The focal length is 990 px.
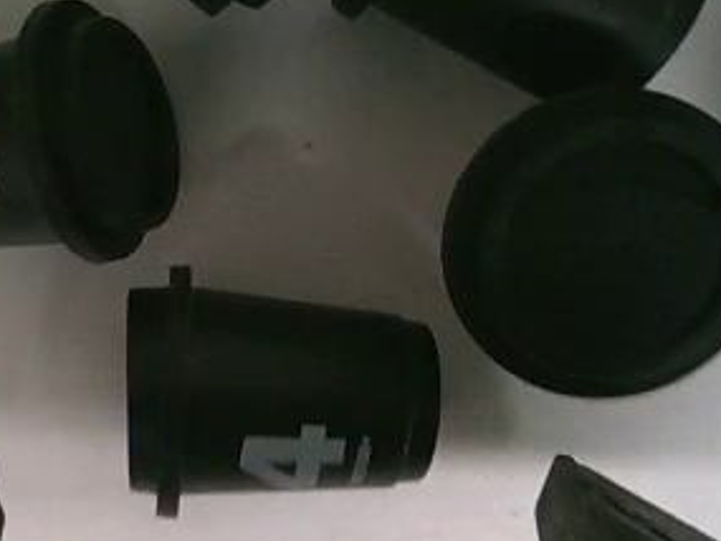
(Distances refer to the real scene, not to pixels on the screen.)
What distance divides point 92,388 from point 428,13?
79 mm

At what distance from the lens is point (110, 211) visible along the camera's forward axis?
5.06 inches

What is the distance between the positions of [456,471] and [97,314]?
6.3 centimetres

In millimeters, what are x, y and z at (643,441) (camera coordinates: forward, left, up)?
(159, -43, -27)

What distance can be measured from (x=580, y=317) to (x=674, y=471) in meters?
0.06

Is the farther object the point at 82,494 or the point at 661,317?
the point at 82,494

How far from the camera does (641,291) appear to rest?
0.12 m

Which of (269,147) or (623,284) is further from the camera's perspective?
(269,147)

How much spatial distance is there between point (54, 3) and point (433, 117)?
57mm

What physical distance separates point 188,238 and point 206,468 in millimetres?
40

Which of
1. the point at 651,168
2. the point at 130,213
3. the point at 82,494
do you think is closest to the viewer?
the point at 651,168

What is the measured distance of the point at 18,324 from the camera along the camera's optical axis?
156 millimetres

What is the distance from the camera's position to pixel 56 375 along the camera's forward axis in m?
0.16

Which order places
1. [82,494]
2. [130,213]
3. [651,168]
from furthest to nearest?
1. [82,494]
2. [130,213]
3. [651,168]

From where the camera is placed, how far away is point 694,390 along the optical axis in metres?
0.16

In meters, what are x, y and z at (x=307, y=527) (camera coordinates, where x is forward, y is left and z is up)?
(0.162, 0.009, -0.042)

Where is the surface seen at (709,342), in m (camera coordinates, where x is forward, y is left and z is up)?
(0.117, -0.038, -0.008)

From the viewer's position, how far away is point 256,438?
5.12 inches

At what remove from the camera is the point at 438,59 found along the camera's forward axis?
0.491 ft

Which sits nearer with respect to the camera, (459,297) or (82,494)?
(459,297)

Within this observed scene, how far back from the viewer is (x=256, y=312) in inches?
5.35

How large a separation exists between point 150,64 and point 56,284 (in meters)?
0.04

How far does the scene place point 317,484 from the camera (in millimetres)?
137
